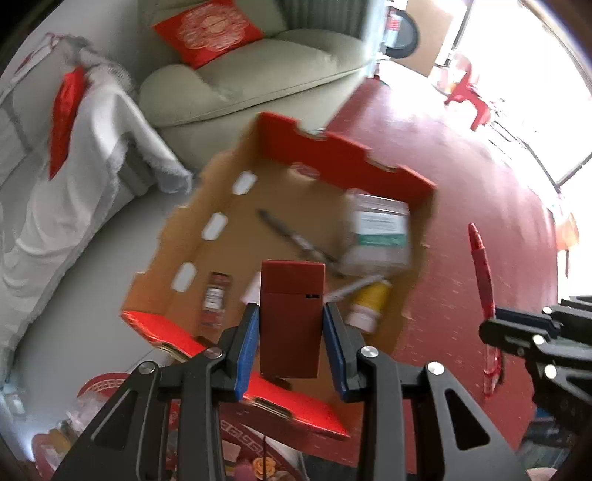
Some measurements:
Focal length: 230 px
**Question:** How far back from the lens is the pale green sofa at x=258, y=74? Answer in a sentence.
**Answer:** Measured from the camera, the pale green sofa at x=258, y=74 is 573 mm away.

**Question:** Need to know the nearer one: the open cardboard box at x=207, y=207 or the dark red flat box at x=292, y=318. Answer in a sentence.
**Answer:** For the open cardboard box at x=207, y=207 versus the dark red flat box at x=292, y=318, closer to the camera is the dark red flat box.

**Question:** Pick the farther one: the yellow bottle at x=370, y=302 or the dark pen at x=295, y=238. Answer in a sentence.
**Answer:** Of the two, the yellow bottle at x=370, y=302 and the dark pen at x=295, y=238, the farther is the dark pen.

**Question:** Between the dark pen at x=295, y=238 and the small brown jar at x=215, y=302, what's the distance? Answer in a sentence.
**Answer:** The Euclidean distance from the dark pen at x=295, y=238 to the small brown jar at x=215, y=302 measures 119 mm.

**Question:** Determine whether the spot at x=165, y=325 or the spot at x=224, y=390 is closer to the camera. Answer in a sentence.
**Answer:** For the spot at x=165, y=325 versus the spot at x=224, y=390, closer to the camera is the spot at x=224, y=390.

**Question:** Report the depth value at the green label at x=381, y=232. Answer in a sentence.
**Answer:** From where the picture was taken, the green label at x=381, y=232 is about 216 mm away.

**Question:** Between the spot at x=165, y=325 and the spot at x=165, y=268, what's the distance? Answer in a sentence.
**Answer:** As the crow flies, the spot at x=165, y=325 to the spot at x=165, y=268 is 62 mm.

